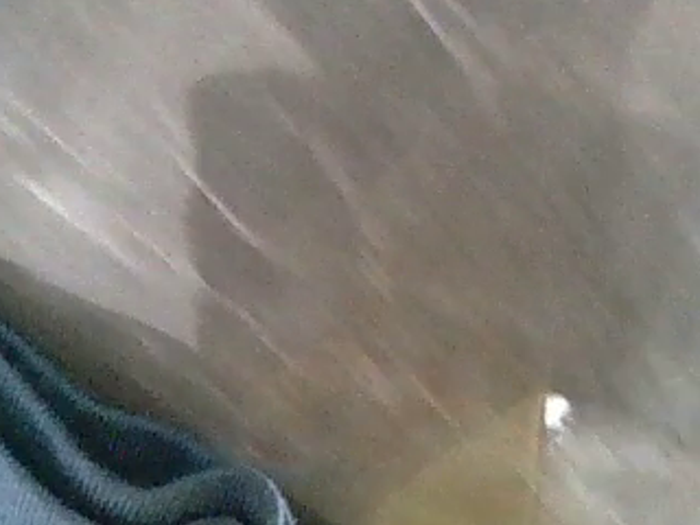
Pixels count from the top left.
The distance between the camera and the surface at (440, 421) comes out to 8.3cm.
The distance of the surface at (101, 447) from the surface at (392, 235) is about 3.8cm.
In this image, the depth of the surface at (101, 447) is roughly 8.7cm.
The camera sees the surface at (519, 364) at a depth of 8.0cm.
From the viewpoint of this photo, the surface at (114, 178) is 7.7cm away.
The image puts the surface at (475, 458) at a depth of 8.4cm.
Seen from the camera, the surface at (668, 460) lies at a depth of 8.2cm.
